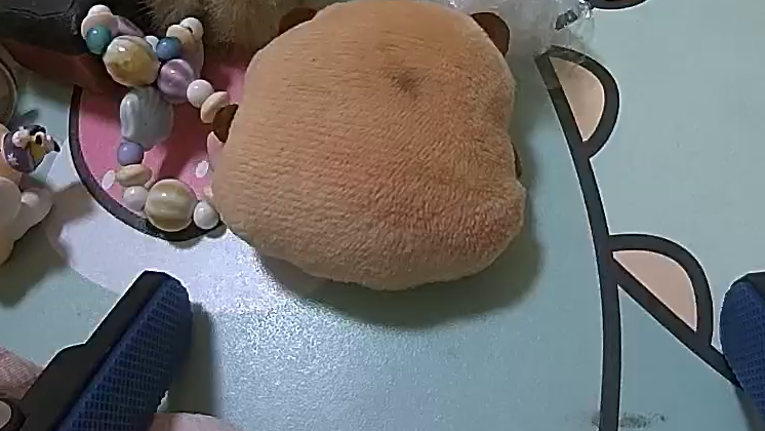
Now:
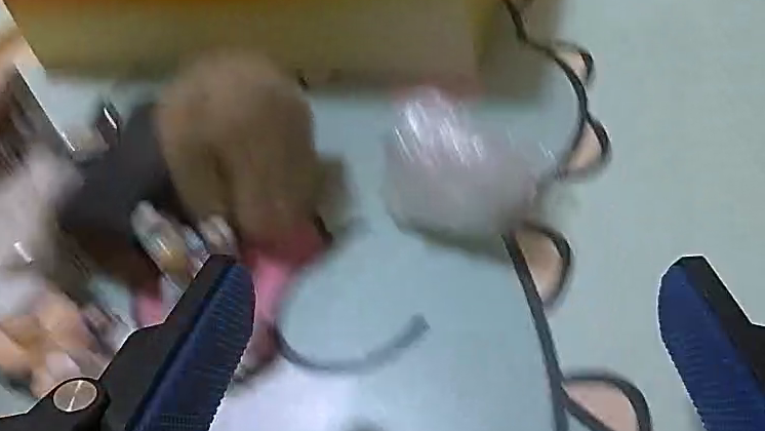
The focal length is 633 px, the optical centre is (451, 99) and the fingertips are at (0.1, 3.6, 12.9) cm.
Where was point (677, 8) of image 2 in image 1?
out of view
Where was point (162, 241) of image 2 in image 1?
[120, 46]
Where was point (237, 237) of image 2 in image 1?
[207, 39]
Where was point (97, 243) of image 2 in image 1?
[34, 49]
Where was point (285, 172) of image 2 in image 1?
out of view
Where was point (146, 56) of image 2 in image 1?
out of view
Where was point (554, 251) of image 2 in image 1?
[596, 85]
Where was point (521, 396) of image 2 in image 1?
[563, 259]
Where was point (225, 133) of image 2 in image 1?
out of view
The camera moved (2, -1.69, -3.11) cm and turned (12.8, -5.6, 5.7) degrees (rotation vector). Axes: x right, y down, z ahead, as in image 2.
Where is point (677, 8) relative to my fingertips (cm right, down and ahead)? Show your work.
In image 1: out of view, so can't triangulate
Depth ~ 23.7 cm
Right of the camera ~ 8.9 cm
Down from the camera ~ -3.6 cm
Offset = (right, down, depth) - fingertips = (8.9, -3.6, 23.7) - (0.1, 3.6, 12.9) = (8.8, -7.2, 10.8) cm
Between the fingers? no
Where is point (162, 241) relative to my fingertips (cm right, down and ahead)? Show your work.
In image 1: (120, 46)
Lens distortion: too large to triangulate
Depth ~ 15.4 cm
Right of the camera ~ -7.7 cm
Down from the camera ~ 3.8 cm
Offset = (right, down, depth) - fingertips = (-7.7, 3.8, 15.4) - (0.1, 3.6, 12.9) = (-7.8, 0.2, 2.5) cm
Between the fingers? no
